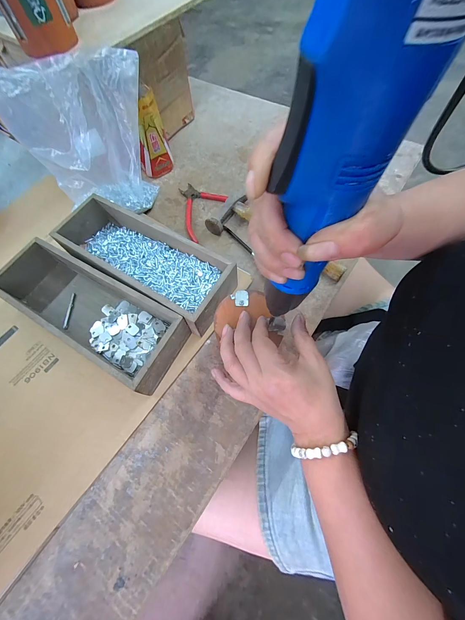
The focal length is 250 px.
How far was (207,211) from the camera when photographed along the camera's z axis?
0.477 m

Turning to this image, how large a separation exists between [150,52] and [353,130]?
552 millimetres

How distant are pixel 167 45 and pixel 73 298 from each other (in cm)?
48.7

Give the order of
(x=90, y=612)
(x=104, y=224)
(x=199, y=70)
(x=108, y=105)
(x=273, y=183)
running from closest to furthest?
(x=273, y=183)
(x=90, y=612)
(x=108, y=105)
(x=104, y=224)
(x=199, y=70)

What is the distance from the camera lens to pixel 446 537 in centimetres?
14.1

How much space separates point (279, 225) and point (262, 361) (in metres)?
0.130

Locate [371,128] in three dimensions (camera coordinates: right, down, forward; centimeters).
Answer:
(4.8, -6.4, 8.9)

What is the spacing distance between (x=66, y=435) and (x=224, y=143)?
610 millimetres

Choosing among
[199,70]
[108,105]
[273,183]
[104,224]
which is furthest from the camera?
[199,70]

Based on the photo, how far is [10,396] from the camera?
0.338 meters

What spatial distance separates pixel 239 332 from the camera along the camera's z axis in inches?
10.05

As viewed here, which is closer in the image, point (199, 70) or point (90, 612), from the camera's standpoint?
point (90, 612)

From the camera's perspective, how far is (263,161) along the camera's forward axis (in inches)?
4.60

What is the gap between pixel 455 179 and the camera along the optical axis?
23.4 centimetres

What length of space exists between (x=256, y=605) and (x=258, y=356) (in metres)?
0.947

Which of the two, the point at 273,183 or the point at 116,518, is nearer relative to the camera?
the point at 273,183

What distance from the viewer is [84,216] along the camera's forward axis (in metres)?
0.410

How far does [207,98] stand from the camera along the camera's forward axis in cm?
62.0

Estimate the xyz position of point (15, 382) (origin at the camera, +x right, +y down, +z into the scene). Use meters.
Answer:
(-0.307, 0.100, 0.346)

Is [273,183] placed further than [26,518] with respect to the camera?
No

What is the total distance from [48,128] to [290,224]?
0.411 m

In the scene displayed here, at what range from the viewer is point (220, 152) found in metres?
0.541

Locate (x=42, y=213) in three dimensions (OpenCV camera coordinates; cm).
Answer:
(-39.9, -20.5, 50.2)
